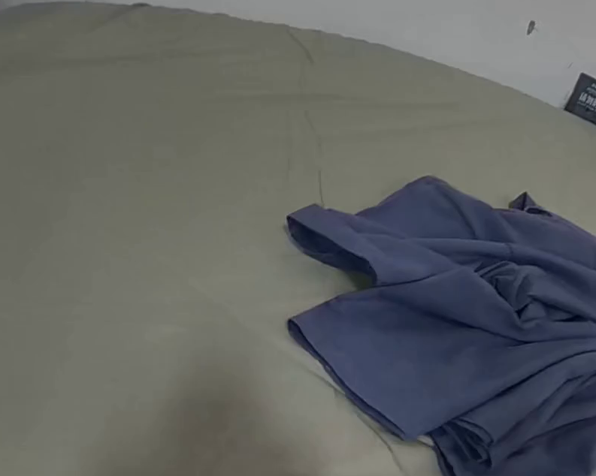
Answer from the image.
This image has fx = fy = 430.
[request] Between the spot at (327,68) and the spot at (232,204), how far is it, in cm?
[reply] 44.5 cm.
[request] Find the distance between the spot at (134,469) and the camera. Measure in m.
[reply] 0.198 m.
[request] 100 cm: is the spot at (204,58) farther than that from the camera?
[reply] No.
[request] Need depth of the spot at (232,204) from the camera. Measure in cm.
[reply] 37.5 cm.
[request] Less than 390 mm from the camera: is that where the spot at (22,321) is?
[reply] Yes.
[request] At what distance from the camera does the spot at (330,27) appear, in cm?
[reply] 110.4 cm.
